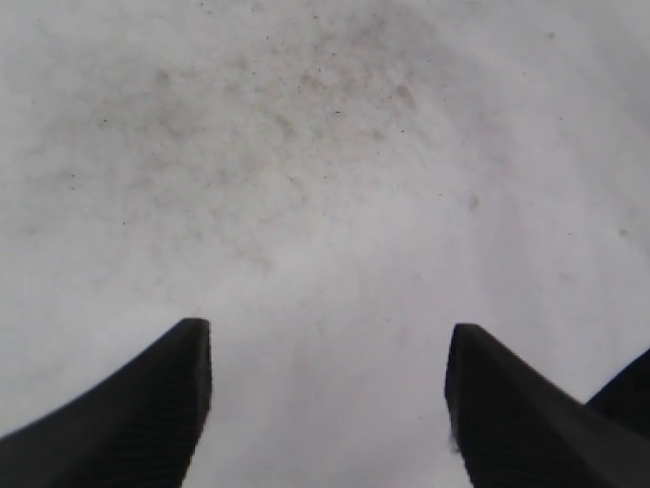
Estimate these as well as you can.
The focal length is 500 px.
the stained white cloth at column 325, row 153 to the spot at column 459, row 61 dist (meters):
0.153
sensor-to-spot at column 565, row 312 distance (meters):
0.338
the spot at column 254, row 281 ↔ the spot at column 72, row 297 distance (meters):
0.090
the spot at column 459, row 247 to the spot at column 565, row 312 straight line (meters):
0.084
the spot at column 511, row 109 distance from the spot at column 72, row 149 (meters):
0.313
